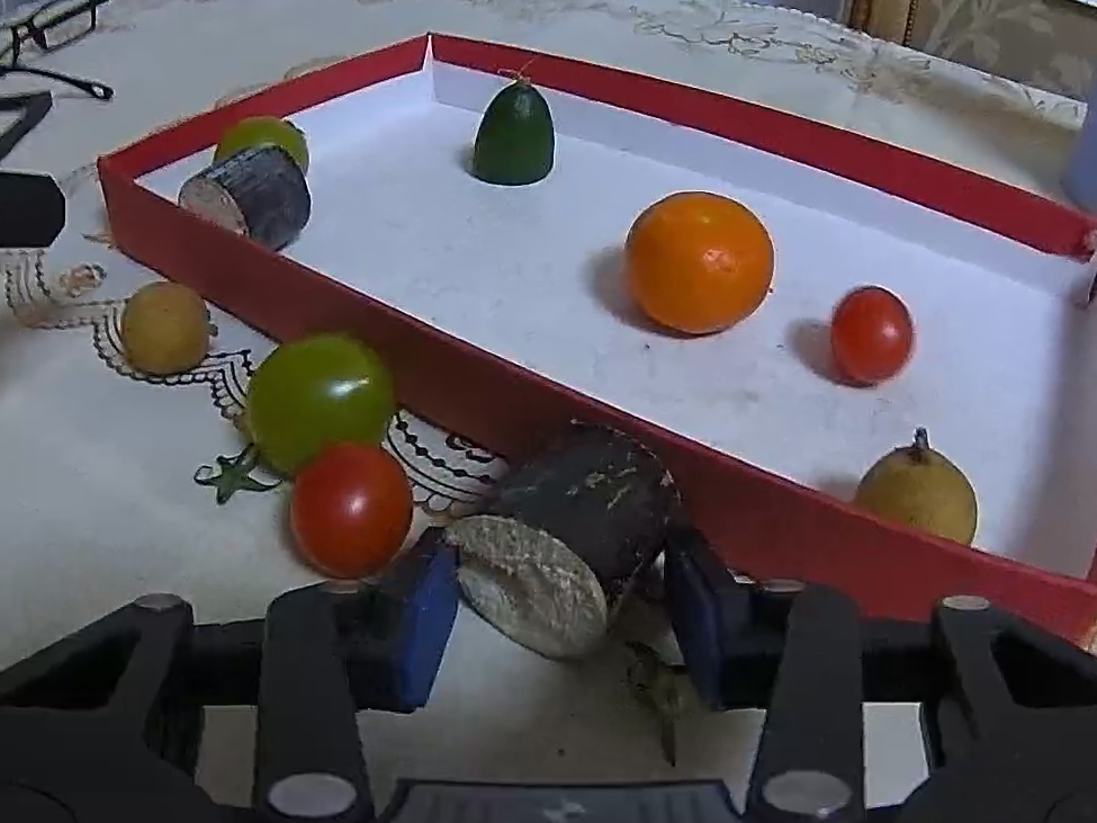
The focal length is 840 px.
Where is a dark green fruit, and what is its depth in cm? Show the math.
Pixel: (512, 137)
Endpoints: (504, 186), (530, 82)
Apparent size = sqrt((530 - 504)^2 + (186 - 82)^2) = 107 px
Physical size ≈ 4.1 cm
Depth = focal length * physical size / apparent size = 840 * 4.1 / 107 = 32.2 cm
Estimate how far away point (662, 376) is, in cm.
23.1
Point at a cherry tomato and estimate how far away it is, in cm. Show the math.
Pixel: (870, 334)
Endpoints: (869, 286), (875, 387)
Apparent size = sqrt((875 - 869)^2 + (387 - 286)^2) = 101 px
Physical size ≈ 2.8 cm
Depth = focal length * physical size / apparent size = 840 * 2.8 / 101 = 23.3 cm
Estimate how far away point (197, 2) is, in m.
0.577
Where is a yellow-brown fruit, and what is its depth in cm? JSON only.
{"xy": [163, 325], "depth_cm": 20.7}
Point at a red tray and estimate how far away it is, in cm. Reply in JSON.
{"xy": [527, 385], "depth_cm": 17.4}
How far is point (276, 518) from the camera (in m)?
0.180
